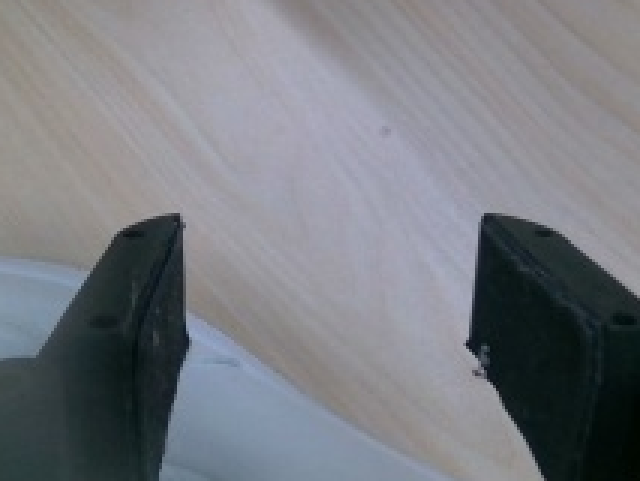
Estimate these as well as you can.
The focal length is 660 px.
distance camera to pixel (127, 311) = 7.4 centimetres
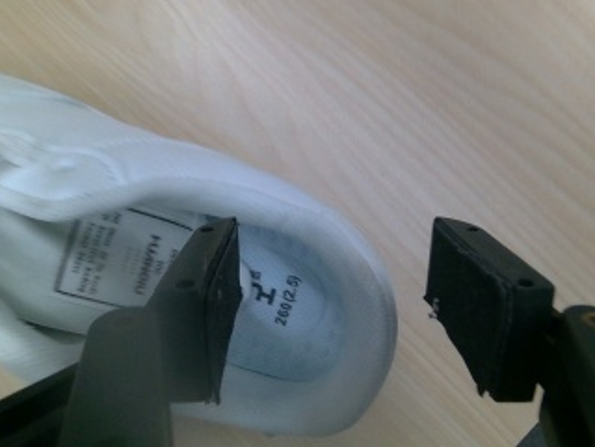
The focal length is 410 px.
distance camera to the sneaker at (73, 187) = 10.9 centimetres
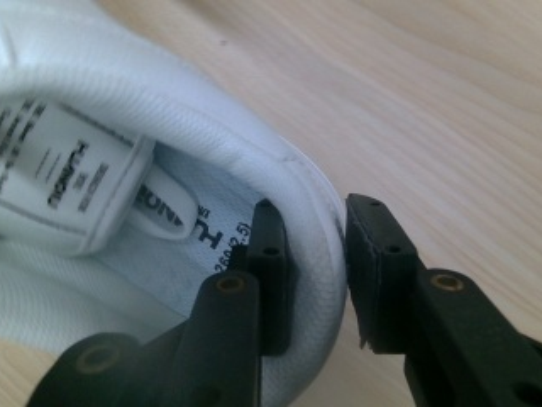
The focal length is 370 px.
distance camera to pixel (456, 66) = 19.4 centimetres
